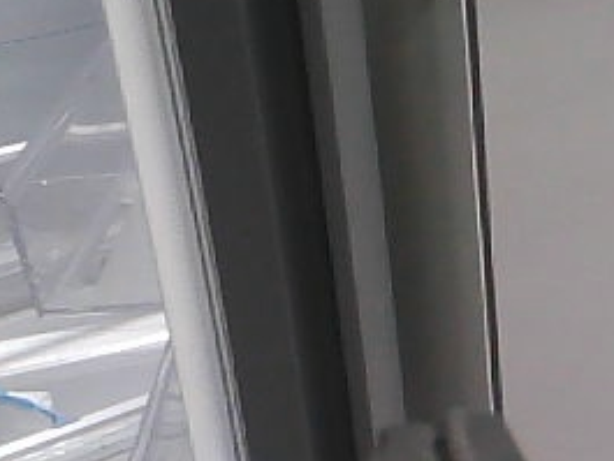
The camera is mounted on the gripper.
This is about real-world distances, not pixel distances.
Let me check the distance from the spot at <596, 418> to the spot at <531, 137>. Use a full sentence.
=> Taking depth into account, the spot at <596, 418> and the spot at <531, 137> are 40.1 centimetres apart.
Not the pixel distance, the real one: how far is the spot at <585, 68> from the spot at <578, 144>? Use a full sentence.
=> The real-world distance between the spot at <585, 68> and the spot at <578, 144> is approximately 8.4 centimetres.
Which is farther from the spot the photo was taken from, the spot at <531, 137> or the spot at <596, 418>? Use a full sentence.
=> Out of the spot at <531, 137> and the spot at <596, 418>, the one further from the camera is the spot at <596, 418>.
how far the spot at <568, 188> from the spot at <466, 149>
Use a full sentence.
=> The spot at <466, 149> lies at a distance from the spot at <568, 188> of about 15.5 centimetres.
Need depth of the spot at <585, 68> from the camera. Use a full sentence.
=> Along the camera's viewing axis, the spot at <585, 68> is 116.0 centimetres out.
What is the distance between the camera and the spot at <466, 149>? Use a full sentence.
=> From where the picture was taken, the spot at <466, 149> is about 111.9 centimetres away.
What's the distance to the spot at <578, 144> from the camera position? Use a full sentence.
=> Measured from the camera, the spot at <578, 144> is 119.1 centimetres away.
